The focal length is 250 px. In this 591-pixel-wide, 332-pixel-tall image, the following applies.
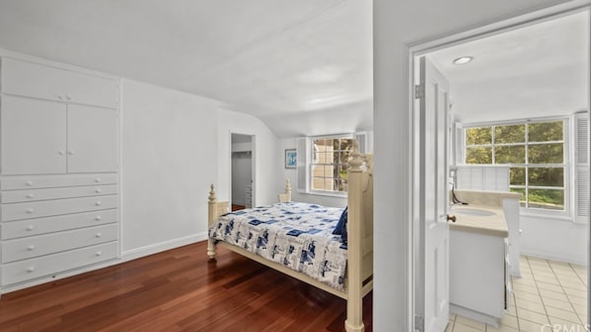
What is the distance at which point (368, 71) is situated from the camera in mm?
2814

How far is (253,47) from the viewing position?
91.8 inches

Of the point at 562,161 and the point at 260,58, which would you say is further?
the point at 562,161

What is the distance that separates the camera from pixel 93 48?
93.8 inches

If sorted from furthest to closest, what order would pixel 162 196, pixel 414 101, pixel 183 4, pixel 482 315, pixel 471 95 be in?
pixel 162 196
pixel 471 95
pixel 482 315
pixel 183 4
pixel 414 101

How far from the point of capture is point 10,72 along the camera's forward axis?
2.43 metres

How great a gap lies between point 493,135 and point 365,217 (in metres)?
3.30

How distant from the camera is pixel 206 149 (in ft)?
13.9

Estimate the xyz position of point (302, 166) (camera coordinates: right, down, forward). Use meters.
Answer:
(0.15, 0.00, 5.67)

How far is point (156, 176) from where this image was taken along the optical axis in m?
3.60

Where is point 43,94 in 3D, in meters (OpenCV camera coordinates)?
(-2.73, -0.77, 2.62)

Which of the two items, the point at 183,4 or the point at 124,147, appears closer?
the point at 183,4

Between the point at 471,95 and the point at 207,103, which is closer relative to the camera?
the point at 471,95

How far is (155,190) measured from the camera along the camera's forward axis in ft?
11.8

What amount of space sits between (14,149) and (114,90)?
3.83 ft

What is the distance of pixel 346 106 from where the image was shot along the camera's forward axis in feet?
13.7

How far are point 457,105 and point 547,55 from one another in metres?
1.34

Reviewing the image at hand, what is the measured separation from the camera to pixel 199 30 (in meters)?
2.04

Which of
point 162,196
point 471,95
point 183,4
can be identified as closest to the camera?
point 183,4

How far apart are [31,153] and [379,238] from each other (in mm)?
3489

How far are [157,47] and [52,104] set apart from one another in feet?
4.80

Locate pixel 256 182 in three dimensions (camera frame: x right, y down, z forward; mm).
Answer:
(-873, 374, 5571)

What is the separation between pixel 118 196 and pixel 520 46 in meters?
4.43
